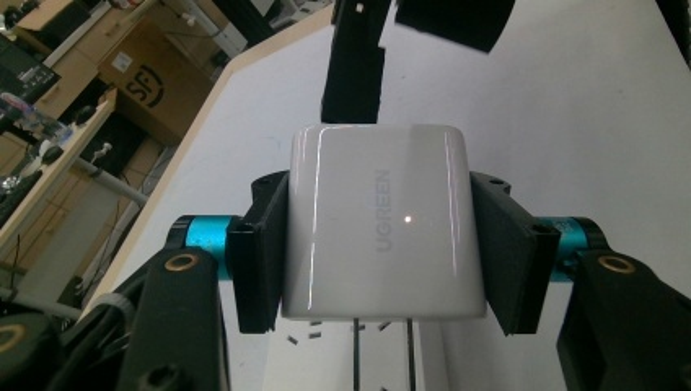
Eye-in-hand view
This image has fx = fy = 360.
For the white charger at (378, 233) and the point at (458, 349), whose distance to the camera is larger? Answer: It's the point at (458, 349).
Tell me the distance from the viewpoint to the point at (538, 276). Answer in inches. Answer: Approximately 2.6 inches.
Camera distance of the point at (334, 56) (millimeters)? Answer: Close to 144 millimeters.
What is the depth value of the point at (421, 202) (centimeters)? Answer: 8.3 centimeters from the camera.
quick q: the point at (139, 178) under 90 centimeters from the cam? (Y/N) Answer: N.
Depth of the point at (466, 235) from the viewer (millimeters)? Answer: It's roughly 81 millimeters from the lens.
